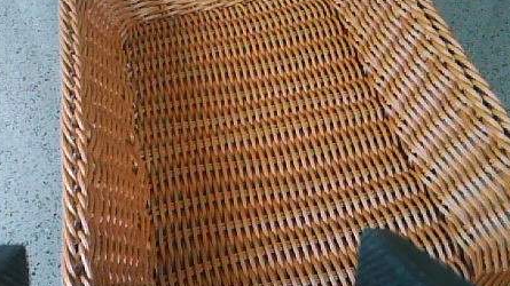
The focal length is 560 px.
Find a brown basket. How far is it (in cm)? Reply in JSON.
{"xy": [273, 97], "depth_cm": 39.3}
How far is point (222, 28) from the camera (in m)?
0.441
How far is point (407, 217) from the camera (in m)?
0.323
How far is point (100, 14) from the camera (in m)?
0.434
